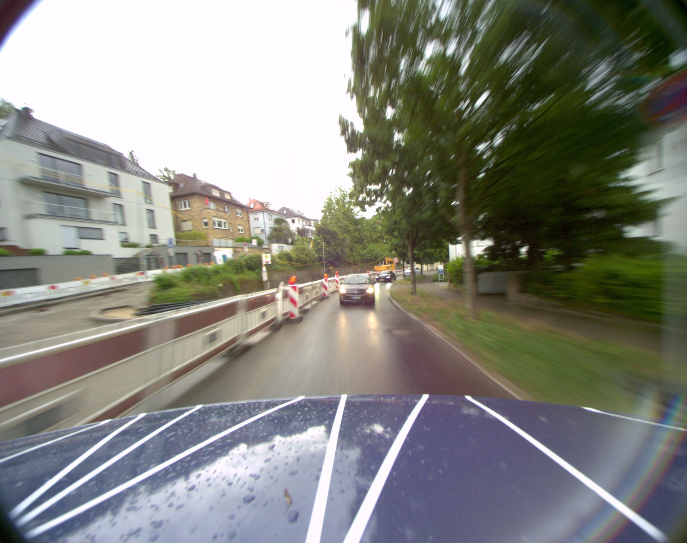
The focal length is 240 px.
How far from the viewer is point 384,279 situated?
3065 centimetres

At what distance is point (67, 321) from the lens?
1176 cm

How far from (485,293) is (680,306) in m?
7.39

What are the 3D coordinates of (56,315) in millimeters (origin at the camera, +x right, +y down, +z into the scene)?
(-15539, 2247, 12993)

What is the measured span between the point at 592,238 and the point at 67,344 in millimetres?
17179

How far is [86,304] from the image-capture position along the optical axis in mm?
16000

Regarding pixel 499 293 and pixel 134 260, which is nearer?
pixel 499 293

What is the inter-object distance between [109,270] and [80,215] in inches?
369

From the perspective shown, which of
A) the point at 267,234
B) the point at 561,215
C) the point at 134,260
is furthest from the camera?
the point at 267,234

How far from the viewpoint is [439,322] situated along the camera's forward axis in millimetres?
6565

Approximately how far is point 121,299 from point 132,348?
19569mm

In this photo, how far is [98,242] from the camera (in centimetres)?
2229

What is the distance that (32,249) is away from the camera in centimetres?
1917

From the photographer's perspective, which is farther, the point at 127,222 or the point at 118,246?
the point at 127,222

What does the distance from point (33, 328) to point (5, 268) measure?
1019 cm

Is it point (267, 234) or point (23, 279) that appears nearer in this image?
point (23, 279)

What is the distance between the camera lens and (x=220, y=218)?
123ft

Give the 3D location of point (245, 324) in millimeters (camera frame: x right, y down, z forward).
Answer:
(-2123, 1069, 5143)

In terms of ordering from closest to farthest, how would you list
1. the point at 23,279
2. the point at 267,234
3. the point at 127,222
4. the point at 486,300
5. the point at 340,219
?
the point at 486,300
the point at 23,279
the point at 127,222
the point at 340,219
the point at 267,234

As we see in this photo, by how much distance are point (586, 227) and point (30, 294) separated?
28.5m

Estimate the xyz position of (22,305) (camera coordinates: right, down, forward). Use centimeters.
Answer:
(-2001, 195, 1497)

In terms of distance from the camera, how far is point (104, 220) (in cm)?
2391

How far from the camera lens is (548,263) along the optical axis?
1270 centimetres
